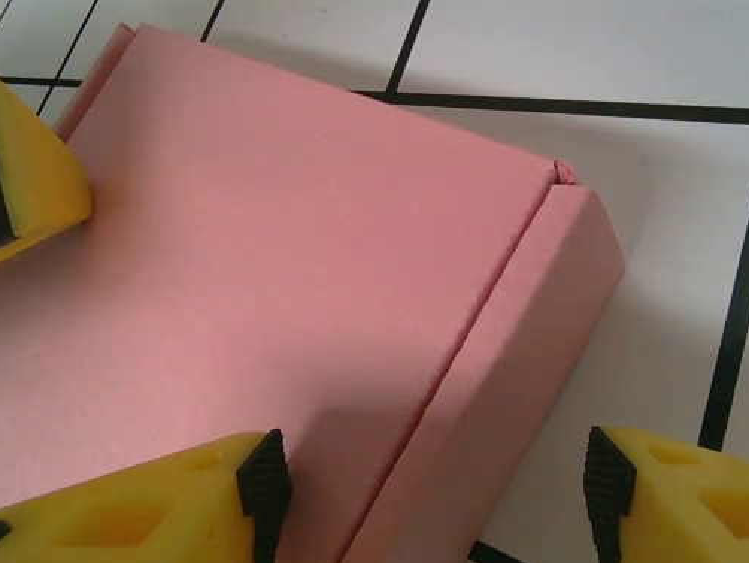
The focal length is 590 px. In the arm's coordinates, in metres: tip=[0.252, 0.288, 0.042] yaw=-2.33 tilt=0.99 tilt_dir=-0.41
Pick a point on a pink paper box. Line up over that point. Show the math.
Pink paper box: pixel (351, 274)
Where the gripper would land: (434, 461)
Error right in the image: about -0.012 m
Error up in the image: about 0.031 m
Image right, in the arm's axes = (cos(yaw), sin(yaw)) = (cos(-2.33), sin(-2.33)) = (-0.688, -0.725)
Image up, in the arm's axes = (-sin(yaw), cos(yaw)) = (0.725, -0.688)
Move = error right * image right + error up * image up = -0.012 * (-0.688, -0.725) + 0.031 * (0.725, -0.688) = (0.031, -0.013) m
New position = tip + move = (0.252, 0.288) + (0.031, -0.013) = (0.283, 0.275) m
Length of the move = sqrt(0.031^2 + (-0.013)^2) = 0.034 m
Lined up before the move (within 0.02 m)? 0.034 >= 0.02, so no
